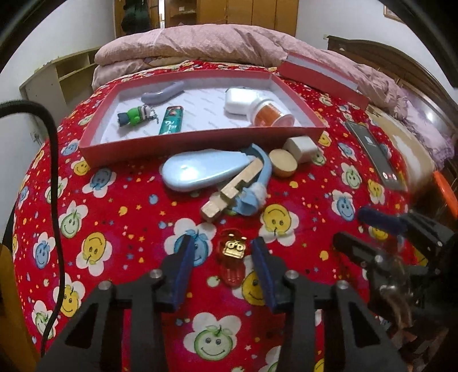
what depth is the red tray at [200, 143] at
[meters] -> around 0.161 m
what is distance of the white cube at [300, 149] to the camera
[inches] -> around 6.3 in
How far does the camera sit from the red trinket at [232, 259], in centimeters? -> around 11.1 cm
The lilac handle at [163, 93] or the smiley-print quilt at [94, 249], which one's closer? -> the smiley-print quilt
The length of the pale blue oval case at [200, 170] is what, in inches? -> around 3.3 in
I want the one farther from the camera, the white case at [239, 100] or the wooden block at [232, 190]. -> the white case
